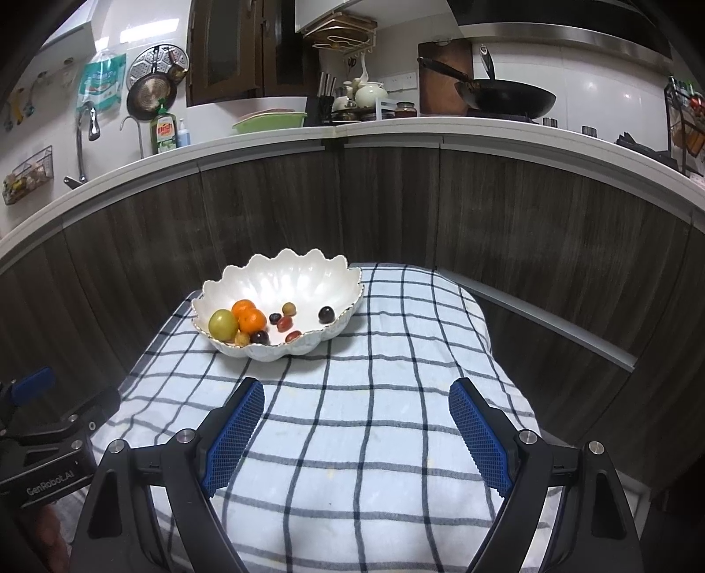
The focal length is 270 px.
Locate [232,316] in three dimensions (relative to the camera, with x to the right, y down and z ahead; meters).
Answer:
(-0.183, 0.019, 0.373)

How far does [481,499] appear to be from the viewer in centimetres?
17.6

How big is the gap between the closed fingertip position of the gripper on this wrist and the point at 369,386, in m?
0.205

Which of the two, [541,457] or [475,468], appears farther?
[475,468]

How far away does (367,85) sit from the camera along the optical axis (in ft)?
3.134

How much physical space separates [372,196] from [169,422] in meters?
0.742

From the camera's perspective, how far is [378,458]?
0.780 ft

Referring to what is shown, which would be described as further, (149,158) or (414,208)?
(414,208)

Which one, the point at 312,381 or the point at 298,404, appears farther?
the point at 312,381

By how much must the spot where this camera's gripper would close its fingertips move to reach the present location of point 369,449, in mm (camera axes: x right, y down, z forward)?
(12, 112, 119)

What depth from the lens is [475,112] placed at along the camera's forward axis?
59.0 cm

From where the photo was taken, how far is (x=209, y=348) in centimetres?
38.6

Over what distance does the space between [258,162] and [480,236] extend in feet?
1.973

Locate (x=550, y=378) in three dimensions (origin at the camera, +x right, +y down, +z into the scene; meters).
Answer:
(0.479, 0.184, 0.523)

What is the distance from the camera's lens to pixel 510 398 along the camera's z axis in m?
0.274

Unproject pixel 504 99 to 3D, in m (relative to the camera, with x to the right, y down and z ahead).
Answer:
(0.390, -0.535, 0.478)

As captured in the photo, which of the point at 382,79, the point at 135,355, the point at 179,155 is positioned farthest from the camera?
the point at 382,79

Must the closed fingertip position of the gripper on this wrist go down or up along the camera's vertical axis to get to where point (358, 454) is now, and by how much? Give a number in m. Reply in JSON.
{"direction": "down", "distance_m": 0.115}

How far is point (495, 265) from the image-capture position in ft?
1.842

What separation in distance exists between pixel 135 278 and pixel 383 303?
608mm

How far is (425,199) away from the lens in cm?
62.9

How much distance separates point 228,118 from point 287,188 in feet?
2.108

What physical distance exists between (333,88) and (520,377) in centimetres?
142.9

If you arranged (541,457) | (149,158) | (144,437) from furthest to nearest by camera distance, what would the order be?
(149,158)
(144,437)
(541,457)

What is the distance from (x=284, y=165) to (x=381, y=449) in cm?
74.3

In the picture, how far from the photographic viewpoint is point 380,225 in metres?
0.788

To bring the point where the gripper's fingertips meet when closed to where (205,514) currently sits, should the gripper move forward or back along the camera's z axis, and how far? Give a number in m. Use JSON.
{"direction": "back", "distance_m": 0.088}
